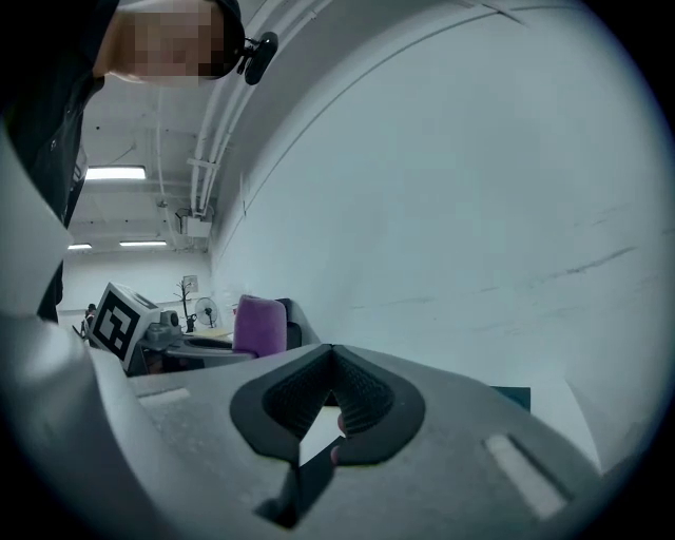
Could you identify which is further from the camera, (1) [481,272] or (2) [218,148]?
(2) [218,148]

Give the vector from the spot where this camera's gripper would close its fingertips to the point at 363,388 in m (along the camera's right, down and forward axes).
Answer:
(0.022, 0.011, -0.035)

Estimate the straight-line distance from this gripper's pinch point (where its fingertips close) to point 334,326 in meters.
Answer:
0.676

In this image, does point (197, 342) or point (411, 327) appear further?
point (411, 327)

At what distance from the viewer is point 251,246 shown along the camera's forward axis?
4.789ft

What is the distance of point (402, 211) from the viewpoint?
1.629 feet

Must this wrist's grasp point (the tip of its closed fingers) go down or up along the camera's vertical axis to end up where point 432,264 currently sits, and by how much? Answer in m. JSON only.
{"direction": "up", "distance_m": 0.062}

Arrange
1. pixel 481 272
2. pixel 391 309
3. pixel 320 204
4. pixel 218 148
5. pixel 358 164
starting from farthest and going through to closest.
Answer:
pixel 218 148
pixel 320 204
pixel 358 164
pixel 391 309
pixel 481 272

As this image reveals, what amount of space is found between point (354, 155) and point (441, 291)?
2.052ft

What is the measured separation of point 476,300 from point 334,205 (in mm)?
643

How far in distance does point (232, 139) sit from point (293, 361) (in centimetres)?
305.0

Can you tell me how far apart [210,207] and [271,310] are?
12.362 ft

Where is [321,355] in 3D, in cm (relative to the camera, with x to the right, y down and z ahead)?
(-0.8, 5.5, 9.1)

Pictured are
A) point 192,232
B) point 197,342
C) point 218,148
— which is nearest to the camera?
point 197,342

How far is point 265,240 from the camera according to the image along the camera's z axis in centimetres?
122.0

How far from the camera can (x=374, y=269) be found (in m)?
0.583

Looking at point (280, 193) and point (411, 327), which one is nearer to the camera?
point (411, 327)

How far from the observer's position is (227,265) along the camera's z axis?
2.320 meters

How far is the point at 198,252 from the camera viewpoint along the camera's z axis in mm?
4168

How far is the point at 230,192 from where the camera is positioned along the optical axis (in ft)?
6.652

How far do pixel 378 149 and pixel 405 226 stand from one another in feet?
1.089

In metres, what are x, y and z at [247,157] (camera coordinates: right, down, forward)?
(-1.036, -1.305, 1.541)

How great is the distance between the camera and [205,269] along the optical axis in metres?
4.186

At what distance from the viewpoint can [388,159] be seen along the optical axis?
19.90 inches

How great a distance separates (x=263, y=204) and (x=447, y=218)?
1.306 meters

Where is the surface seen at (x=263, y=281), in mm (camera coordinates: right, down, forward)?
(-611, 118, 1299)

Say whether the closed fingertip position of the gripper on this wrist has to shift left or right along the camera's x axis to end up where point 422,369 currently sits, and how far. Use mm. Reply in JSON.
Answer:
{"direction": "right", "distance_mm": 52}
